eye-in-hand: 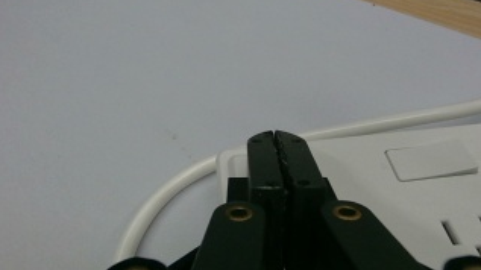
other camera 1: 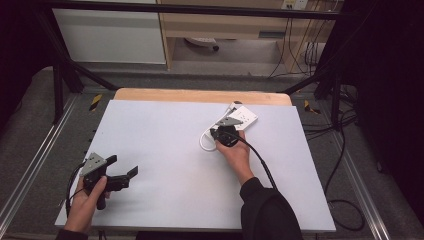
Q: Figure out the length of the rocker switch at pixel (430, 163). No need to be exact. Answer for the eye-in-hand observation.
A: 29 millimetres
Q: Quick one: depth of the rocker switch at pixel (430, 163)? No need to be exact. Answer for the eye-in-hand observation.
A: 116 millimetres
